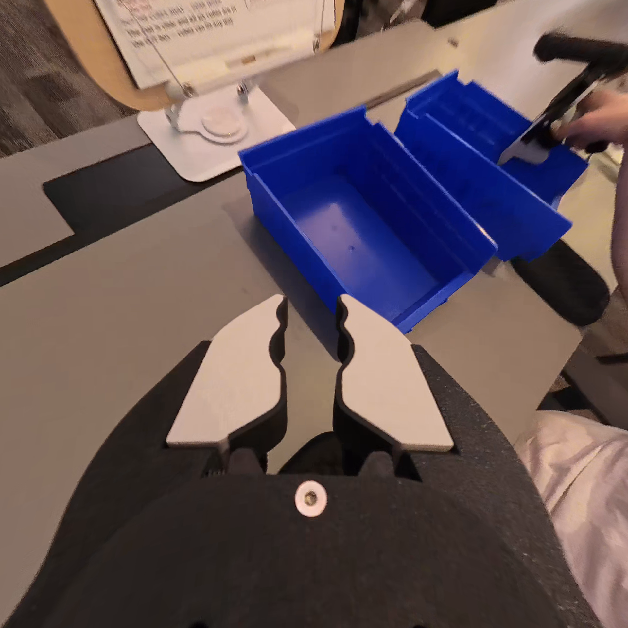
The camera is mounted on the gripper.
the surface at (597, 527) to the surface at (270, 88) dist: 0.831 metres
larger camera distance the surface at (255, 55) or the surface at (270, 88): the surface at (270, 88)
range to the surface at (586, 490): 0.351 metres
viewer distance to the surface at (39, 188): 0.361 metres
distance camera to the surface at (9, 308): 0.308 metres
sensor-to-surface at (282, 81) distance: 0.519 metres
